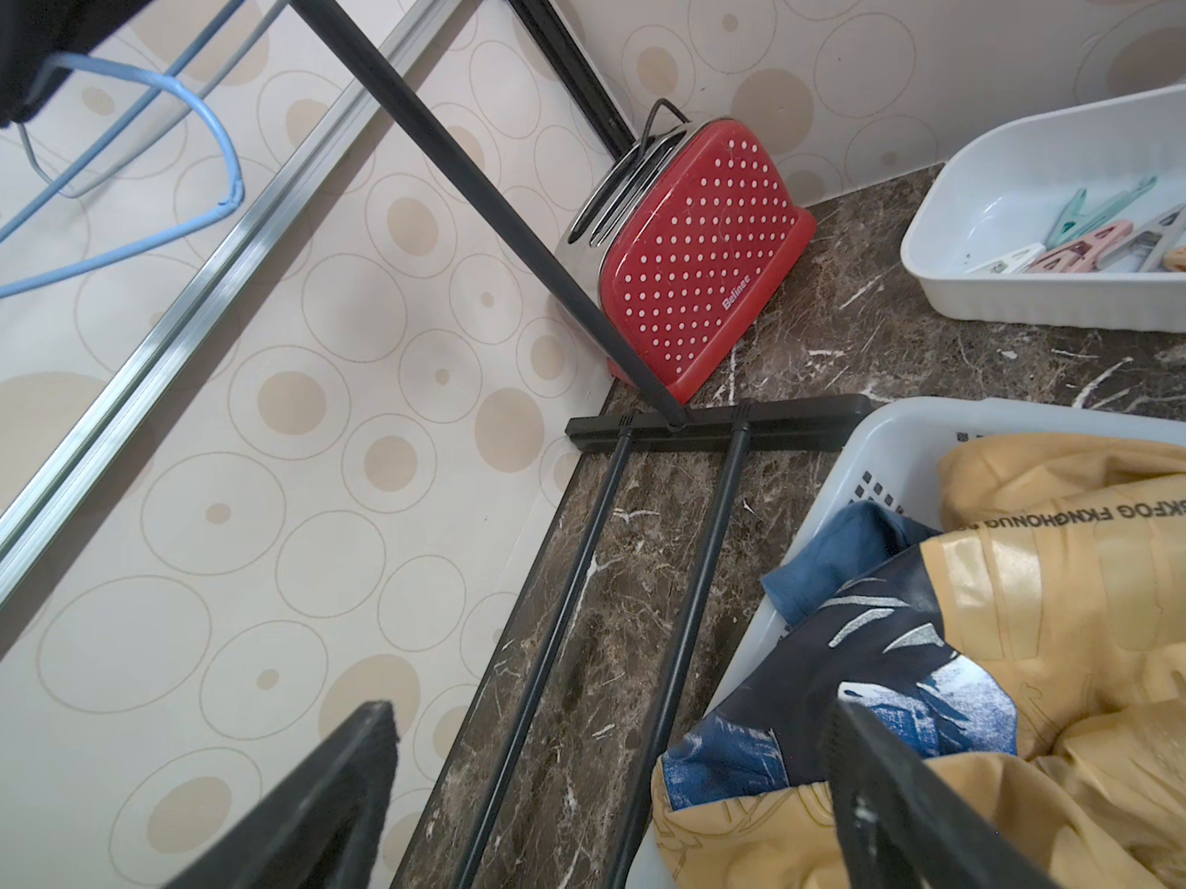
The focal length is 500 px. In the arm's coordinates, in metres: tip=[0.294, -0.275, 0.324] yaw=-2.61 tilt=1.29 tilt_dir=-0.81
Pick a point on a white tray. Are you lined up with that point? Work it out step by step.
White tray: at (1061, 308)
Spot straight below the gripper: (965, 855)
Gap right in the image ≈ 0.192 m
Gap up in the image ≈ 0.281 m
Image right, in the arm's axes = (cos(yaw), sin(yaw)) = (cos(-2.61), sin(-2.61)) = (-0.862, -0.507)
Image up, in the arm's axes = (-sin(yaw), cos(yaw)) = (0.507, -0.862)
Move = gap right * image right + gap up * image up = 0.192 * (-0.862, -0.507) + 0.281 * (0.507, -0.862) = (-0.023, -0.340) m
New position = tip + move = (0.294, -0.275) + (-0.023, -0.340) = (0.271, -0.615) m
Length of the move = sqrt((-0.023)^2 + (-0.340)^2) = 0.341 m
Lined up (within 0.02 m)? 0.341 >= 0.02, so no
